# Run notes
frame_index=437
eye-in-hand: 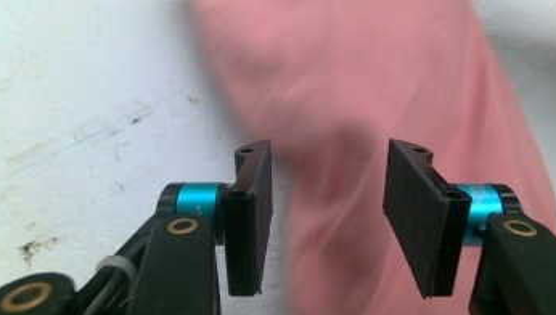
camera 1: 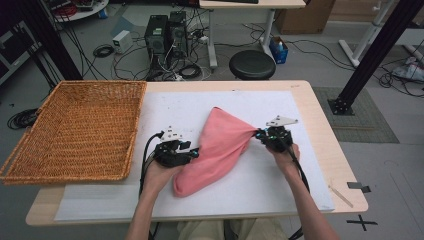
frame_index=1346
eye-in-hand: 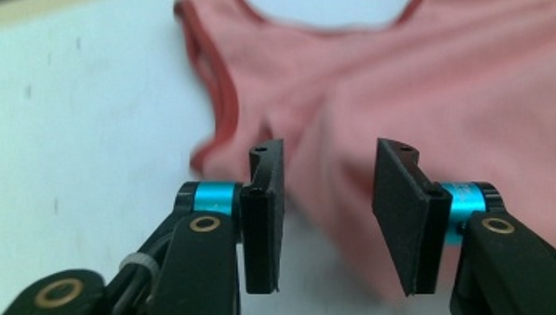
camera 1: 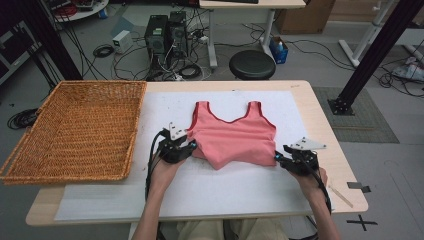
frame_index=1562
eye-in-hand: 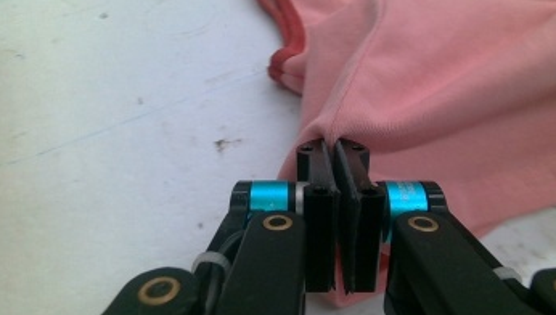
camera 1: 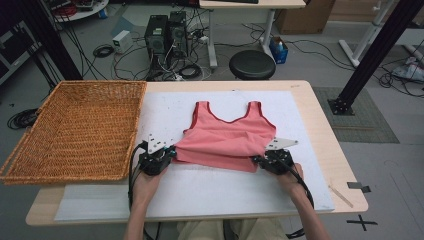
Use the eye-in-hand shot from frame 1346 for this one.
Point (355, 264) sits 5.8 inches from the camera.
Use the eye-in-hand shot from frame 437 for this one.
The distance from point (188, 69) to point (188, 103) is 1.1 inches.
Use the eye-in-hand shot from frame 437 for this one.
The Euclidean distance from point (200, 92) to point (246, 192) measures 5.5 inches.
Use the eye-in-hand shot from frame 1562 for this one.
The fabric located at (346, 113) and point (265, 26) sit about 5.3 inches from each other.
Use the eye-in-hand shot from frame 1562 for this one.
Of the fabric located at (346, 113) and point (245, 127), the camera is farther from point (245, 127).
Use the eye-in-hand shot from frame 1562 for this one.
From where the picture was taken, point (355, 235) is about 3.2 inches away.
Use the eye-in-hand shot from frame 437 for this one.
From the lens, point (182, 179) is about 6.6 inches away.
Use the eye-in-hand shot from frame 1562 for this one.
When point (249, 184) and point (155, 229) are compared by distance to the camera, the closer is point (249, 184).
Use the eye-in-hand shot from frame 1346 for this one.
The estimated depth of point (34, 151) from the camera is 8.0 inches.
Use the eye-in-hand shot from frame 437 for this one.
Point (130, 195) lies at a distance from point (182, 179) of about 0.9 inches.
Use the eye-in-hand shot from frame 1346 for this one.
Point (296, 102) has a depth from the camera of 8.1 inches.
